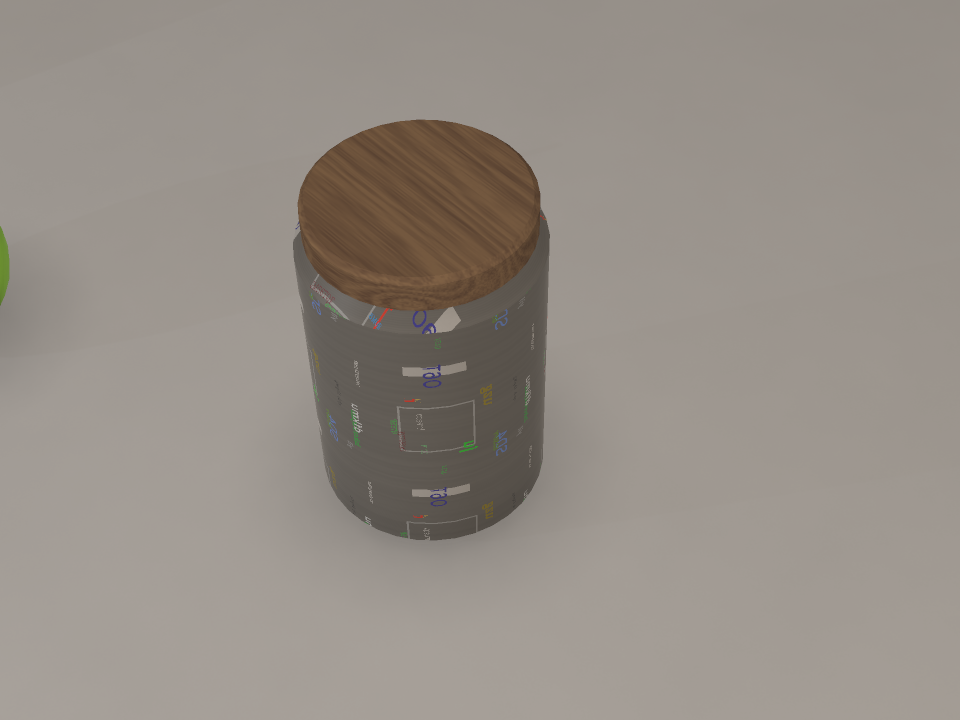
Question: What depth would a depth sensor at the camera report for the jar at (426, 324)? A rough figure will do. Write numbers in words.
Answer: forty-seven centimetres

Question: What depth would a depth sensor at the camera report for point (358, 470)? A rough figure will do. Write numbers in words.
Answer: fifty-four centimetres

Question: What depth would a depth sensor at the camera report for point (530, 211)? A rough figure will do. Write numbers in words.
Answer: forty-eight centimetres

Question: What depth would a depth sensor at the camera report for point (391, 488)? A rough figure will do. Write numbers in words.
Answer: fifty-three centimetres

